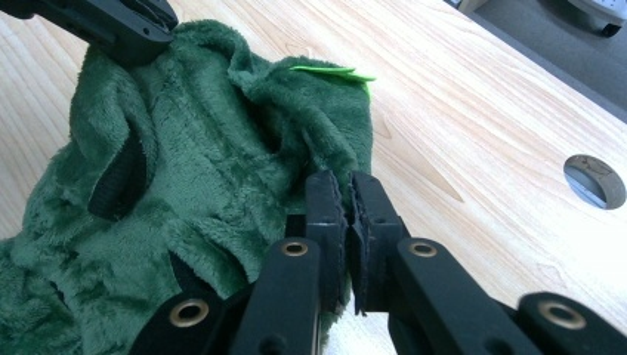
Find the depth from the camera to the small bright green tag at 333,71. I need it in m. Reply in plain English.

The distance from the camera to the small bright green tag at 333,71 is 0.122 m.

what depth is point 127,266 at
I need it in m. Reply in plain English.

The distance from the camera to point 127,266 is 0.118 m.

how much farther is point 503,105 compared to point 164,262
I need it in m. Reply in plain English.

Compared with point 164,262, point 503,105 is farther from the lens by 0.173 m.

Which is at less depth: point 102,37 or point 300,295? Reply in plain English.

Of point 300,295 and point 102,37, the one nearer the lens is point 300,295.

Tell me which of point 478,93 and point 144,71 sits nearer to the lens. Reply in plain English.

When point 478,93 and point 144,71 are compared by distance to the camera, the closer is point 144,71.

